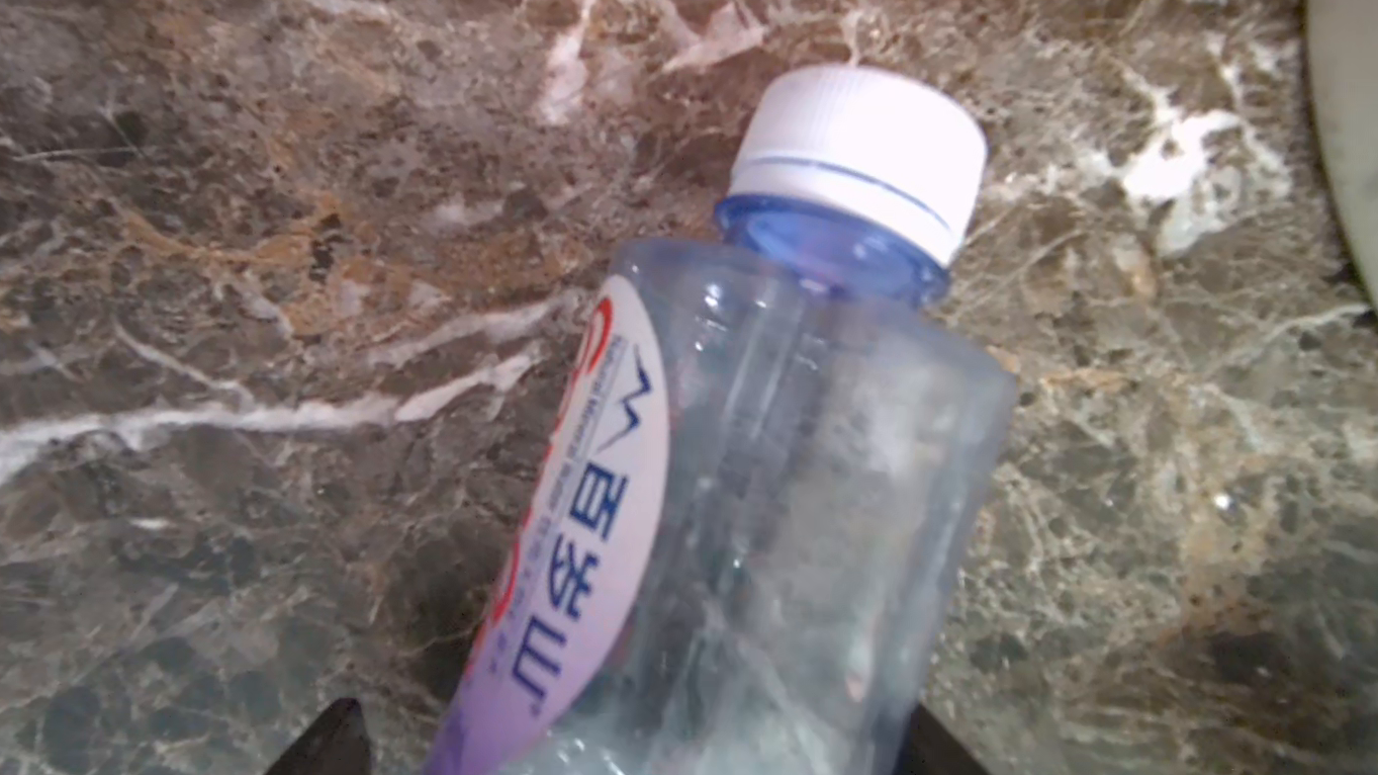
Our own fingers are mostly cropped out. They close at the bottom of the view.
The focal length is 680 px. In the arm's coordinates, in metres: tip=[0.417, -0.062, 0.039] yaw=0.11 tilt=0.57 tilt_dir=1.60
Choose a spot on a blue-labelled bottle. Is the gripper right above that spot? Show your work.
Blue-labelled bottle: pixel (659, 763)
Spot straight below the gripper: (610, 738)
Error right in the image ≈ 0.005 m
Error up in the image ≈ 0.006 m, ignoring height (the point only appears below the landing spot because of the viewpoint)
Image right, in the arm's axes = (cos(yaw), sin(yaw)) = (cos(0.11), sin(0.11)) = (0.994, 0.110)
Image up, in the arm's axes = (-sin(yaw), cos(yaw)) = (-0.110, 0.994)
Move = error right · image right + error up · image up = 0.005 · (0.994, 0.110) + 0.006 · (-0.110, 0.994) = (0.004, 0.007) m
Goal = tip + move = (0.417, -0.062) + (0.004, 0.007) = (0.421, -0.055) m
Length of the move = √(0.004² + 0.007²) = 0.008 m
Lined up (within 0.02 m)? 0.008 < 0.02, so yes
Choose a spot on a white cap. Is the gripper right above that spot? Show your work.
White cap: pixel (868, 144)
Spot straight below the gripper: (610, 738)
Error right in the image ≈ 0.031 m
Error up in the image ≈ 0.072 m
Image right, in the arm's axes = (cos(yaw), sin(yaw)) = (cos(0.11), sin(0.11)) = (0.994, 0.110)
Image up, in the arm's axes = (-sin(yaw), cos(yaw)) = (-0.110, 0.994)
Move = error right · image right + error up · image up = 0.031 · (0.994, 0.110) + 0.072 · (-0.110, 0.994) = (0.023, 0.075) m
Goal = tip + move = (0.417, -0.062) + (0.023, 0.075) = (0.440, 0.013) m
Length of the move = √(0.023² + 0.075²) = 0.078 m
Lined up (within 0.02 m)? 0.078 ≥ 0.02, so no
